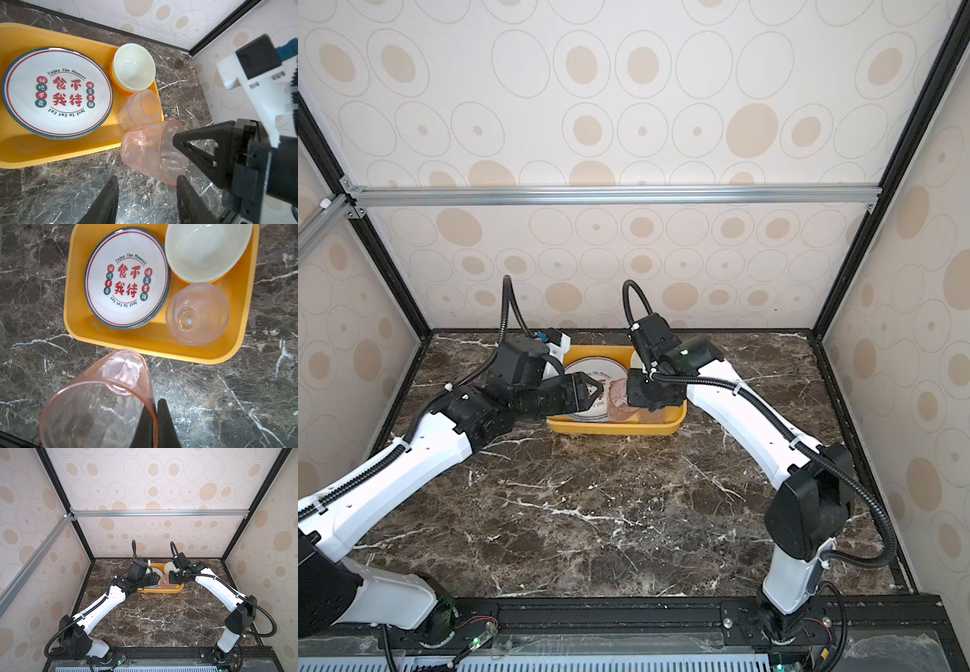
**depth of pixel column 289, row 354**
Around 22.4 centimeters

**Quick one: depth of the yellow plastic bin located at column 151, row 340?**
Around 29.2 centimeters

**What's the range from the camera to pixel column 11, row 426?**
Around 44.8 centimeters

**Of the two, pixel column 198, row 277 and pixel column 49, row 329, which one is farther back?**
Pixel column 49, row 329

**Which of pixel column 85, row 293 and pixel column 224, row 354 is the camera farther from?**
Pixel column 85, row 293

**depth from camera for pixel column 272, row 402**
Around 23.3 centimeters

